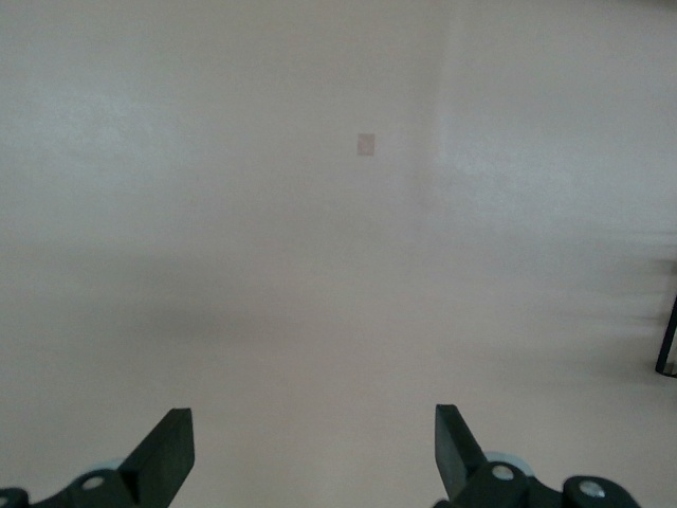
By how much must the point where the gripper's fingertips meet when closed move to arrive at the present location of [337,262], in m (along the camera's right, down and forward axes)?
(0.005, -0.056, 0.416)

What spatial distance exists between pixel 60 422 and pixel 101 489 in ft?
2.075

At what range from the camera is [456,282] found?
1.931 feet

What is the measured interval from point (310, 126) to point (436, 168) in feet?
0.600

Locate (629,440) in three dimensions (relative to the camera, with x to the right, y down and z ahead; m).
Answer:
(0.442, 0.279, 0.623)

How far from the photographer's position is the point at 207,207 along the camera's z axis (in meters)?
0.566

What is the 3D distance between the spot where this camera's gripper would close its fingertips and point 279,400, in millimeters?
467

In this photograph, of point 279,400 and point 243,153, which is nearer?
point 243,153

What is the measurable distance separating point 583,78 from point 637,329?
37.2cm

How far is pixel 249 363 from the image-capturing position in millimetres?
593

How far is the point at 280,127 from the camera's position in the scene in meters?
0.557

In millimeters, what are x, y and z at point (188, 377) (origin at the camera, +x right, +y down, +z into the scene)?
(-222, 172, 592)

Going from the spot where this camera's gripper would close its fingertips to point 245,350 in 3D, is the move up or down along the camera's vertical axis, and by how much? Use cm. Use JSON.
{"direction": "down", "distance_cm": 7.1}

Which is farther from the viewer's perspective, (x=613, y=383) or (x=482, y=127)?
(x=613, y=383)

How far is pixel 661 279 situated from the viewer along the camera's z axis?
597mm

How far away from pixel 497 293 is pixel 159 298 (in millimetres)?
484

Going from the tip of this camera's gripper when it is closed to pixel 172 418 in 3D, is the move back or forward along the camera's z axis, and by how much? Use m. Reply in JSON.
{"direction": "back", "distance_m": 0.025}

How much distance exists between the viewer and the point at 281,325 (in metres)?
0.588

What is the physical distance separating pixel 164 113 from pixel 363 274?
34.9 centimetres

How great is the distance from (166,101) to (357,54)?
0.865ft

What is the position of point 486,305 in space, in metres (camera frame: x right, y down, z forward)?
(0.209, 0.068, 0.594)

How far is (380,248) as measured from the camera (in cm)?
58.0

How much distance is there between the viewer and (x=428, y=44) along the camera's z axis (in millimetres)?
550

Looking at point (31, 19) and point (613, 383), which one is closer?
point (31, 19)

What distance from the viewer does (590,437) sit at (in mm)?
621
